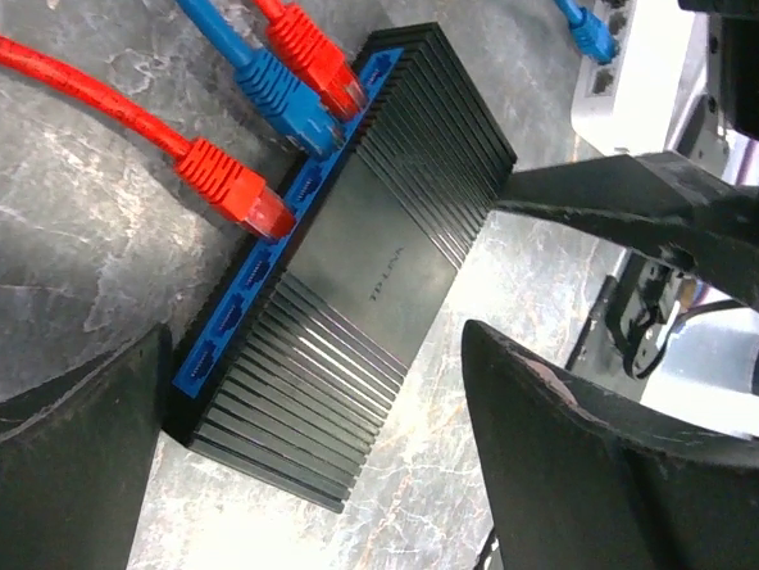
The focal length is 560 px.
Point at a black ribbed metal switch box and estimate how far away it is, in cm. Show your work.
Location: (305, 338)
Edge pixels: (241, 470), (451, 49)
Size in the image = √((451 - 241)² + (470 - 49)²) = 470 px
Physical size ≈ 13.7 cm
Depth = focal length × physical size / size in the image = 560 × 13.7 / 470 = 16.3 cm
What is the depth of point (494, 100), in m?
0.24
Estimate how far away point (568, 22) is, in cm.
25.9
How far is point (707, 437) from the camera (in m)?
0.07
